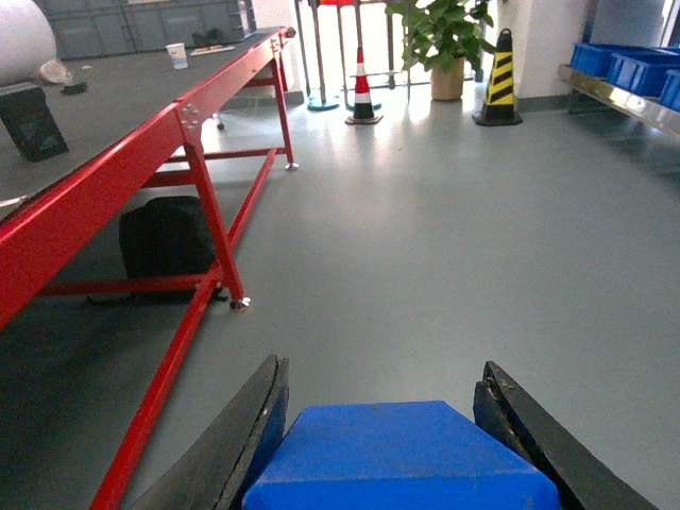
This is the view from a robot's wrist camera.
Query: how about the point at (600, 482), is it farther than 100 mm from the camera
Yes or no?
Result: no
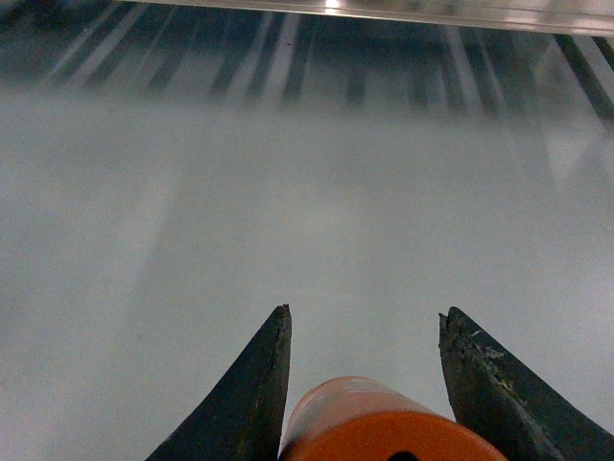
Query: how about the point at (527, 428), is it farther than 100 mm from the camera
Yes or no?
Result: no
